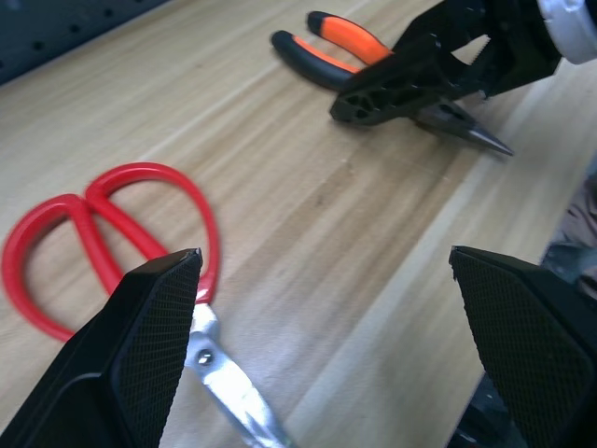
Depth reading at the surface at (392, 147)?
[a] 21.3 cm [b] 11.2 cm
a
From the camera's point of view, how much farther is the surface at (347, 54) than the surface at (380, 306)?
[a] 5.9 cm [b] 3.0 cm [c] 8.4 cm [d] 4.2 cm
c
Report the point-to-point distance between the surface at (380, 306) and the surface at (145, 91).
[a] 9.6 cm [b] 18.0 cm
b
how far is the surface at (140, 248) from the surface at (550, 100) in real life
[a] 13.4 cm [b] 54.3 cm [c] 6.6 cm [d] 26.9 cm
d
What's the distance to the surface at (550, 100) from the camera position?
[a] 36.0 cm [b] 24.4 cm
b
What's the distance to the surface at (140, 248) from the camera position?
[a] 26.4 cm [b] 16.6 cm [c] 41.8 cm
b
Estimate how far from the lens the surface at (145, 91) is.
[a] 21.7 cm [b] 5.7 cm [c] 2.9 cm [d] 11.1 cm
a
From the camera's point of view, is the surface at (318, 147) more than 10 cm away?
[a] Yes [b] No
a
